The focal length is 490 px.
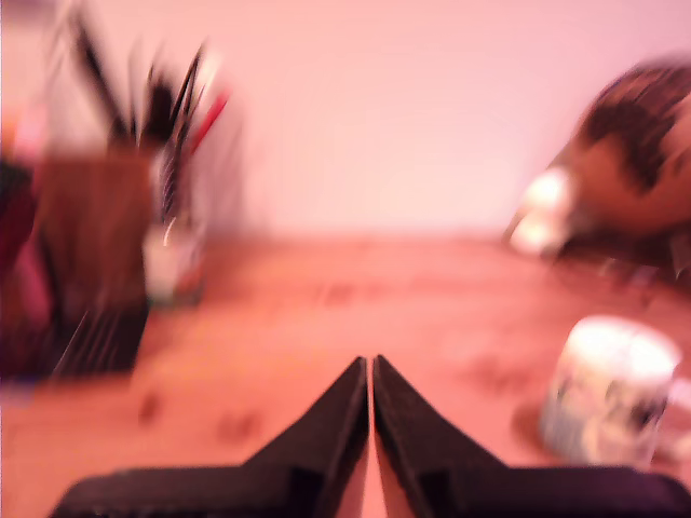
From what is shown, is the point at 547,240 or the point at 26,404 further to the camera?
the point at 547,240

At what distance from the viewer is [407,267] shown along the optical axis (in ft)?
2.145

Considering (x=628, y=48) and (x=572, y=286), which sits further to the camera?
(x=628, y=48)

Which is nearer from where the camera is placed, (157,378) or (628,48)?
(157,378)

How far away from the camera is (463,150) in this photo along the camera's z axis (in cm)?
79.0

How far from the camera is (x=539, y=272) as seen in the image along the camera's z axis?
67.5cm

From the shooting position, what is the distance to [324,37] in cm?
67.5

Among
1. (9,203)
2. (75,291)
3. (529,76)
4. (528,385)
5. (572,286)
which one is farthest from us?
(529,76)

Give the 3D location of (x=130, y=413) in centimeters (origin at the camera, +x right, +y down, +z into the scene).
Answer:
(-16.6, 10.7, 36.0)

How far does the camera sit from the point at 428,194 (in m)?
0.808

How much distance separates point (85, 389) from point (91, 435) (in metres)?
0.054

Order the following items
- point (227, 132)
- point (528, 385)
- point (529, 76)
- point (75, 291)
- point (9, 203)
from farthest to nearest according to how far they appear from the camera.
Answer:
1. point (529, 76)
2. point (227, 132)
3. point (75, 291)
4. point (528, 385)
5. point (9, 203)

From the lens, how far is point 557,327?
53.2cm

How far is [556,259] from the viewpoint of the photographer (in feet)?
2.382

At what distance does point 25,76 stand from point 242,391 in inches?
18.59

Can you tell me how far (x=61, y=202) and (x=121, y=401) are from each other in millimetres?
209

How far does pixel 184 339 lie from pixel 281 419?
0.468ft

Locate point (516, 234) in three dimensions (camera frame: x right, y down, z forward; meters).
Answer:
(0.264, -0.057, 0.809)

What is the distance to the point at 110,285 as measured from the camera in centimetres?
50.2

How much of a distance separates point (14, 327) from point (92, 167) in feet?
0.522

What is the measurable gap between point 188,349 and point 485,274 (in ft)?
1.284

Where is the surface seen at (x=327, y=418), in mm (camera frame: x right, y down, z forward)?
(-6, 29, 96)

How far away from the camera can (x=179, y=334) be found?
18.13 inches
